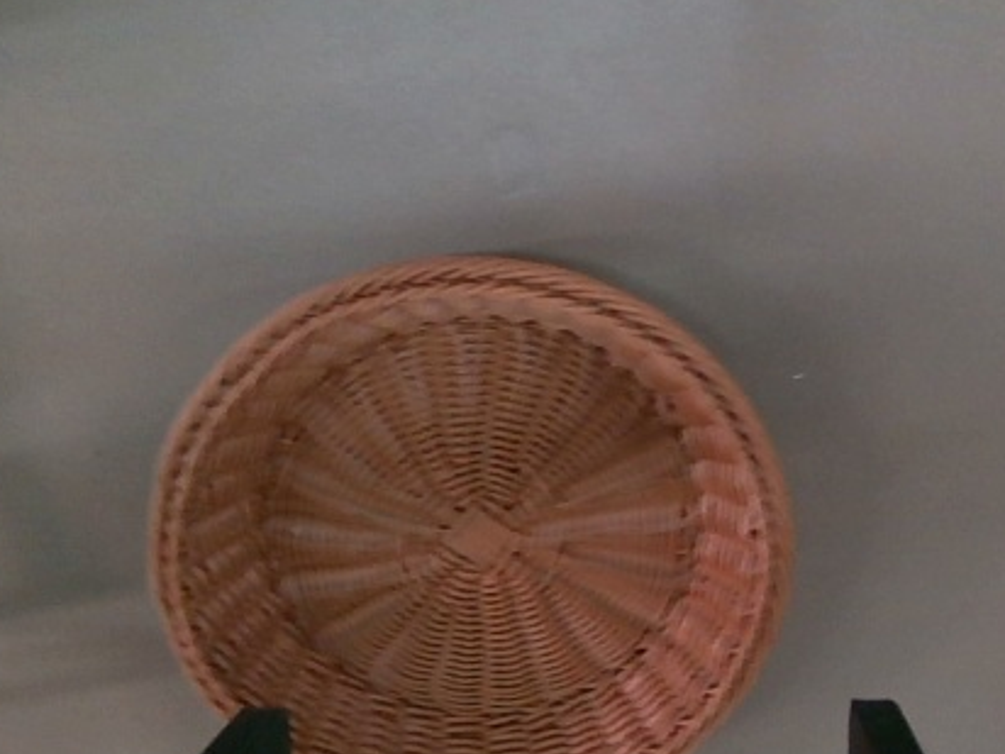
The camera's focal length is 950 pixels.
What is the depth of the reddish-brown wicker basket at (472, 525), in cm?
44.3
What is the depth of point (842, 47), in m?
0.452
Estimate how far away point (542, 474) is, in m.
0.485
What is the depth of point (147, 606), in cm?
50.1
